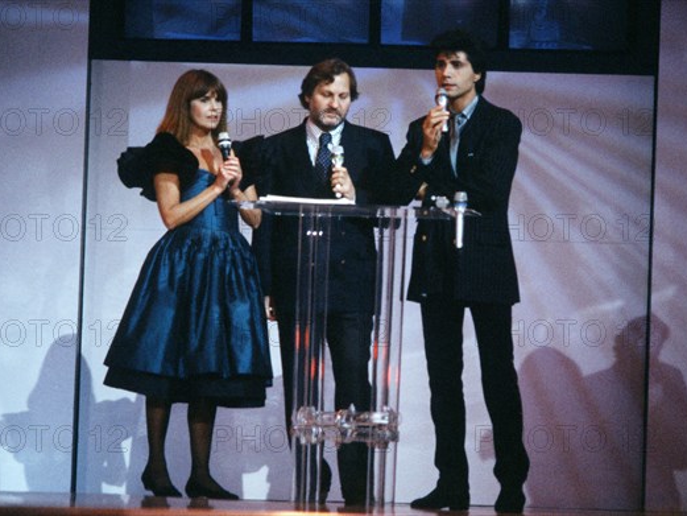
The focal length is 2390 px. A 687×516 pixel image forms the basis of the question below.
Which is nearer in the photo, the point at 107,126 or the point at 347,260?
the point at 347,260

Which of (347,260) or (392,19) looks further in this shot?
(392,19)

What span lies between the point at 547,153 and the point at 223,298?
2.26m

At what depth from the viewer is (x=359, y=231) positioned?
10180 mm

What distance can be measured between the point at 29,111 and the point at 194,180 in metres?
1.71

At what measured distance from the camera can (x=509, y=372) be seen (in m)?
11.6

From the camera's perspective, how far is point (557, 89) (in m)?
12.6

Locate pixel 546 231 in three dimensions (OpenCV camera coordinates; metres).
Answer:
(1.06, -0.14, 12.45)

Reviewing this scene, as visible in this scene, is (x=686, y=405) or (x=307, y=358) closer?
(x=307, y=358)

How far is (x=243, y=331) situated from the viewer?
11.0 m

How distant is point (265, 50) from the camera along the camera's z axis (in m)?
12.7

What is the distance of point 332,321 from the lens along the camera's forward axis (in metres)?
9.56

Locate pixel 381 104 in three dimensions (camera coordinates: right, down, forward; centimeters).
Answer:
(20, -80, 1253)

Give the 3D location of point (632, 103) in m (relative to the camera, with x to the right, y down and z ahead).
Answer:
(1.51, -0.81, 12.52)

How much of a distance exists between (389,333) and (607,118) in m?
3.85

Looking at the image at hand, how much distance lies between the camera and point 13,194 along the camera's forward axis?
1258 cm

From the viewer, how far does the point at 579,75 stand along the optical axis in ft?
41.3

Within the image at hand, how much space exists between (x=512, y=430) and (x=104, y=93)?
9.43ft

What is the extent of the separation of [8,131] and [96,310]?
107 centimetres

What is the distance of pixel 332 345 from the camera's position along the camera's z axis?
954 cm

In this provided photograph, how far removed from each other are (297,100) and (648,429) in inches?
98.3
